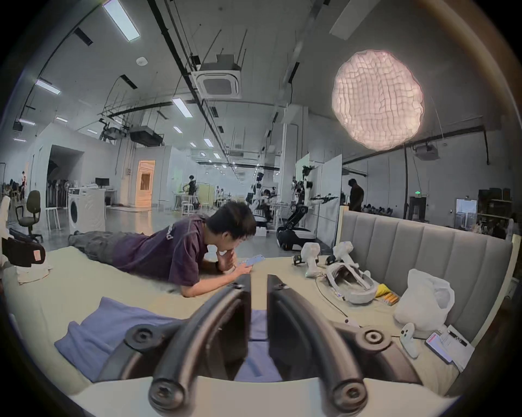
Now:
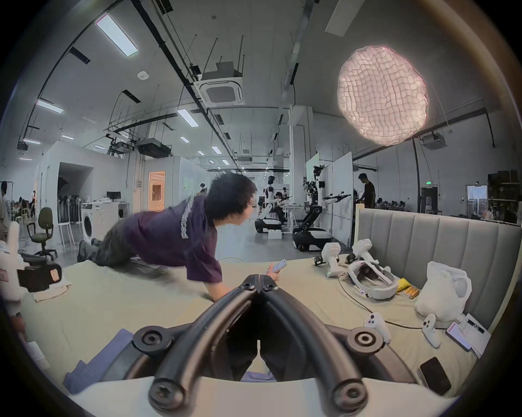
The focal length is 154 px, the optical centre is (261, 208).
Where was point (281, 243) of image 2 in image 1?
[266, 241]
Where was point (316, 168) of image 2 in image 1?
[305, 168]
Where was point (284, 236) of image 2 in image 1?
[269, 233]
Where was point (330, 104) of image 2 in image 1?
[325, 105]
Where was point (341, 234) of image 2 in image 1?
[326, 236]
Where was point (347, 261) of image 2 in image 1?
[327, 263]
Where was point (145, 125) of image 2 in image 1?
[139, 112]
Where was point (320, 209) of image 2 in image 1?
[306, 209]
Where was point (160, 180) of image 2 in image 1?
[149, 169]
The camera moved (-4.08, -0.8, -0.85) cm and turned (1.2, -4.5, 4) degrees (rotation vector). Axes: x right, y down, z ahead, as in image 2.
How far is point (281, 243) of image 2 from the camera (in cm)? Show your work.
In image 1: (266, 241)
Lens distortion: small
Corrected for the turn = (266, 241) rotated by (-1.2, 4.5, -4) degrees = (281, 244)
Parallax in y = 244 − 243 = 1 px, too small to triangulate
Depth by eye ≈ 313.4 cm
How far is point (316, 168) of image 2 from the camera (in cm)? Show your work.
In image 1: (305, 168)
Lens distortion: small
Corrected for the turn = (305, 168) rotated by (-1.2, 4.5, -4) degrees = (315, 167)
Parallax in x = 315 − 316 = -1 px, too small to triangulate
Depth by eye ≈ 265.6 cm
